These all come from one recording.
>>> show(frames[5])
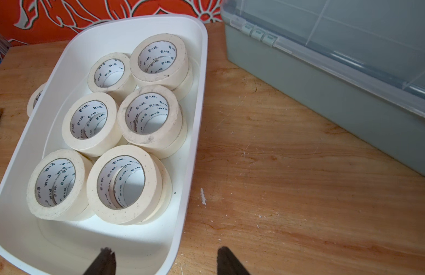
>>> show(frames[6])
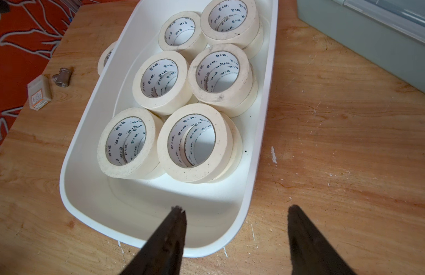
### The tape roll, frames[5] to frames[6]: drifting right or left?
Right

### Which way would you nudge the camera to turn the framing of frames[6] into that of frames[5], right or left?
Right

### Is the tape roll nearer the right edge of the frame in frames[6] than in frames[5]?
Yes

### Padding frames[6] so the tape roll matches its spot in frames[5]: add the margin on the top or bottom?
Top

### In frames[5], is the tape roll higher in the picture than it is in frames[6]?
No

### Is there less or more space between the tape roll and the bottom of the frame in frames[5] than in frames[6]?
Less

